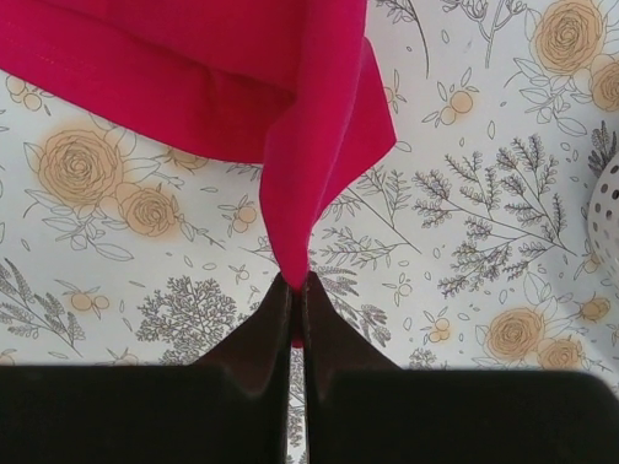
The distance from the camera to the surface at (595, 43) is 25.6 centimetres.
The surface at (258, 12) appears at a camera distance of 21.8 centimetres.
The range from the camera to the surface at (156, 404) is 3.2 centimetres.
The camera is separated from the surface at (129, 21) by 21.8 centimetres.
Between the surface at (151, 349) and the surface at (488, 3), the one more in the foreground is the surface at (488, 3).
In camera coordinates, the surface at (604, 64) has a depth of 26.1 centimetres.
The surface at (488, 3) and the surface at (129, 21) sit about 17.7 centimetres from each other.
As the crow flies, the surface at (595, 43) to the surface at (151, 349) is 30.2 centimetres.
